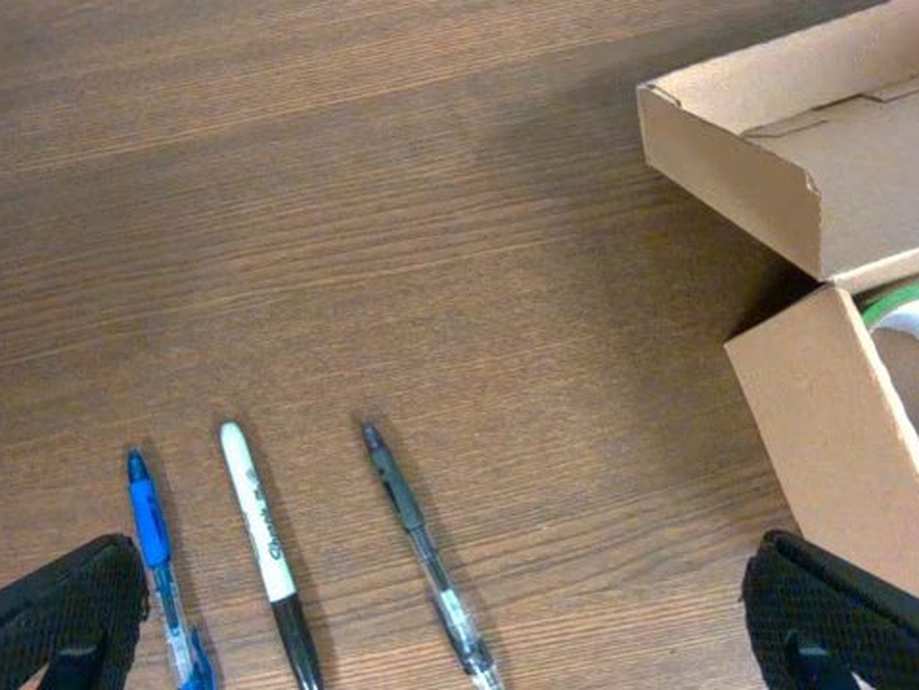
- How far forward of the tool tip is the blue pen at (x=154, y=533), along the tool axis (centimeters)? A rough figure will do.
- Moving straight along its axis, the tool tip reaches the level of the blue pen at (x=154, y=533) after 15cm.
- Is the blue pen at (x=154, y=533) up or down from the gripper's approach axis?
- For pointing at the blue pen at (x=154, y=533), the required vertical shift in the tool frame is down.
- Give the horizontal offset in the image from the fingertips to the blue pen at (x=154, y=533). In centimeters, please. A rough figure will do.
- The sideways correction needed to align the end effector with the blue pen at (x=154, y=533) is 14cm left.
